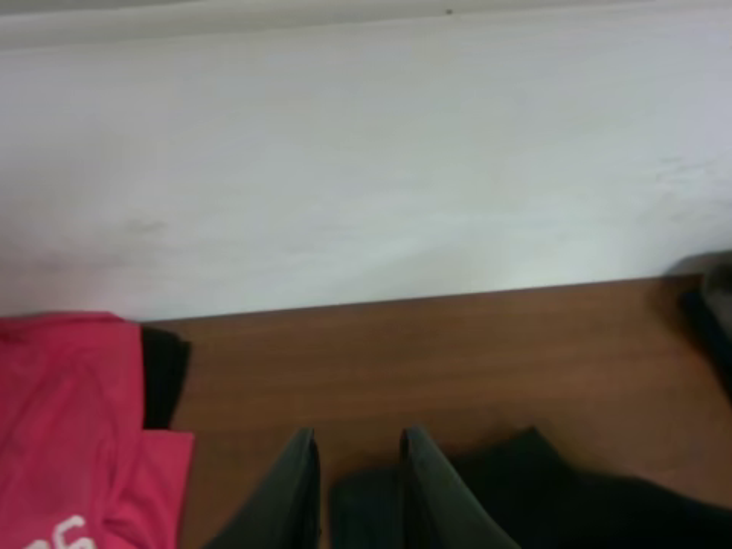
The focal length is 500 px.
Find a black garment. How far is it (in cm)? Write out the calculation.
Location: (165, 348)
Edge pixels: (144, 377), (183, 377)
Span in pixels = 183 − 144 = 39 px
Actual span ≈ 4.5 cm
Depth = focal length × actual span ÷ span in pixels = 500 × 4.5 ÷ 39 = 57.7 cm
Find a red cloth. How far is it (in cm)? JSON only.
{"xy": [38, 471], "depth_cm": 48.8}
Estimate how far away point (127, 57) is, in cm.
35.6
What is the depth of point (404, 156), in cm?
45.1
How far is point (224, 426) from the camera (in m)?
0.545
